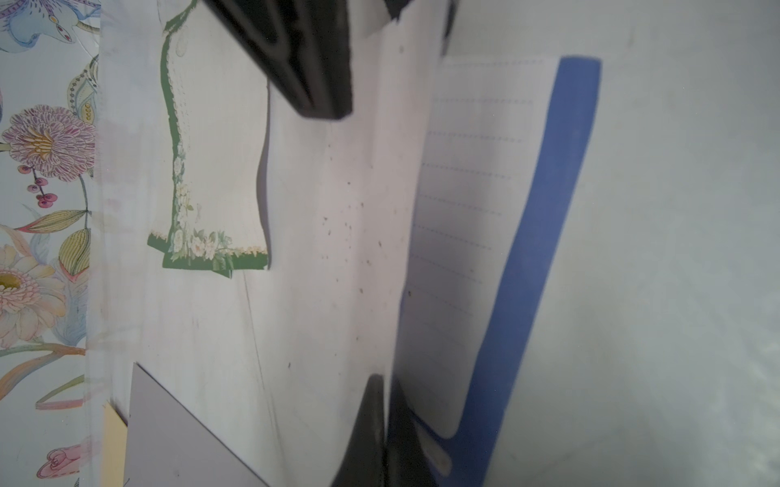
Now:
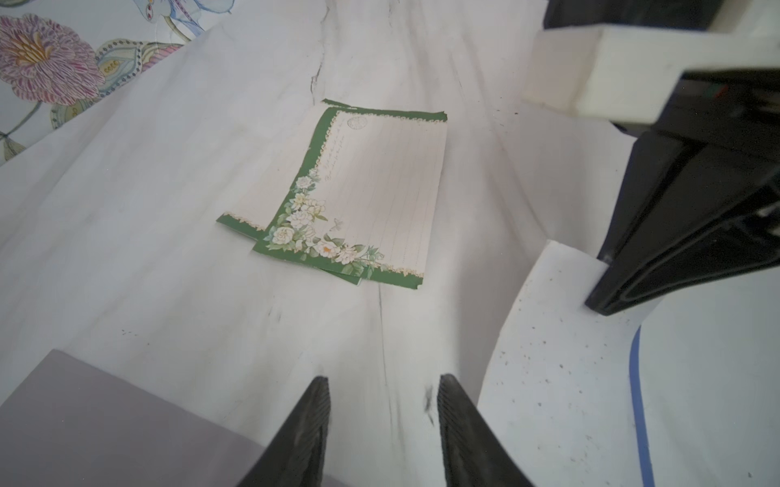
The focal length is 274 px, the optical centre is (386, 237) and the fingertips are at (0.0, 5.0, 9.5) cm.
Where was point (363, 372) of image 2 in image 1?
[247, 373]
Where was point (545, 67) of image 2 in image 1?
out of view
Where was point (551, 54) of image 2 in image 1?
out of view
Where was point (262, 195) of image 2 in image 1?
[162, 199]
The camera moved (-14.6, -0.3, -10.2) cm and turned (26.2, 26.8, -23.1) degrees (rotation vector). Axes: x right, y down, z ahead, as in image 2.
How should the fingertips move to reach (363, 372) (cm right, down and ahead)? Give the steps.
Same point in image 1: (247, 373)
Lens distortion: small
Corrected for the turn = (247, 373) rotated by (-26.2, -26.8, 23.1) degrees = (-383, 598)
Shift in x = -383 - 363 = -746 px
Pixels from centre = -383 - 386 = -769 px
Depth = (focal length * move right - pixels from centre * move ahead) / shift = (274 * (-14.6) - (-769) * (-10.2)) / (-746) = (-4000.4 - 7843.8) / (-746) = -11844.2 / (-746) = 15.9 cm
Right of the camera: about -1.3 cm
Down from the camera: about 7.3 cm
Offset = (right, down, depth) - fingertips = (-1.3, 7.3, 15.9) - (0.0, 5.0, 9.5) = (-1.3, 2.3, 6.4) cm
Between the fingers? no
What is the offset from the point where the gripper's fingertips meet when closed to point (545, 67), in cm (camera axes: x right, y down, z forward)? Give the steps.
Same point in image 1: out of view, so can't triangulate
Depth: about 7.8 cm
Right of the camera: about 4.6 cm
Down from the camera: about -4.5 cm
Offset = (right, down, depth) - fingertips = (4.6, -4.5, 7.8) - (0.0, 5.0, 9.5) = (4.6, -9.5, -1.7) cm
Between the fingers? no
